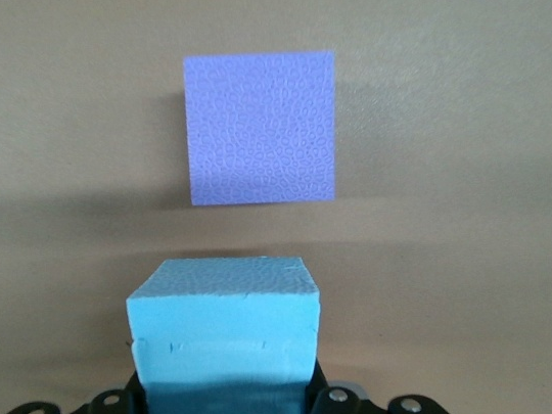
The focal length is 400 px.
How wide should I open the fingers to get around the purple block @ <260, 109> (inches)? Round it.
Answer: Close to 2in.
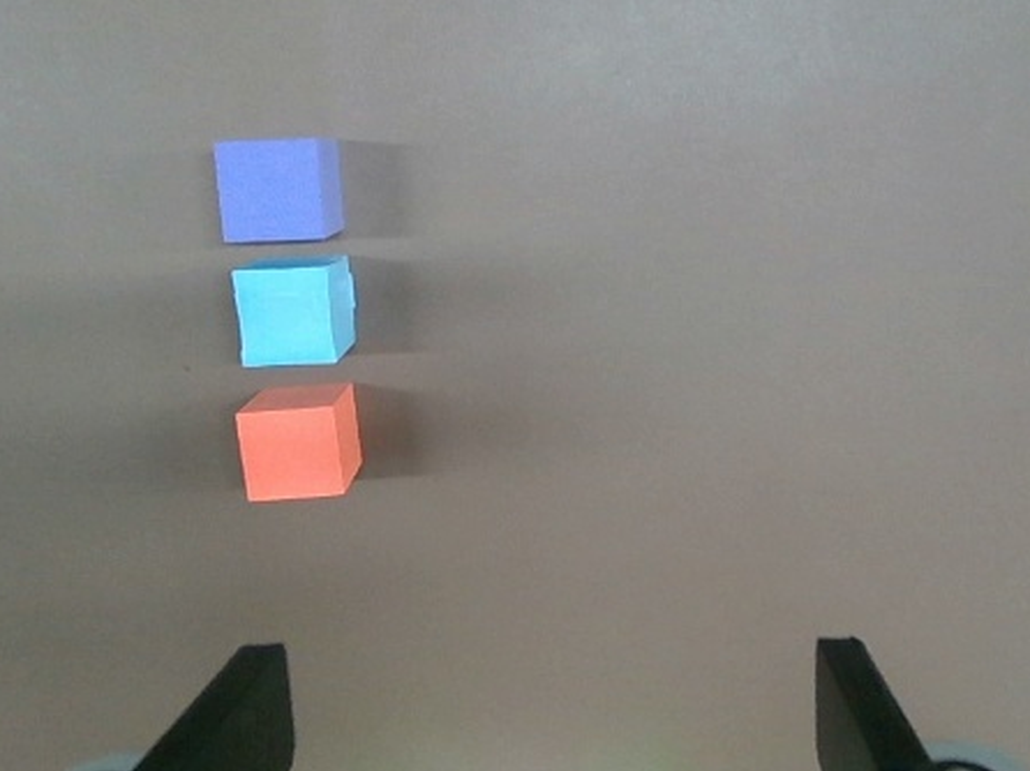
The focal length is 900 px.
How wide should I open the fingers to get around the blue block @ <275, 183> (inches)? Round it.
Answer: Close to 3in.
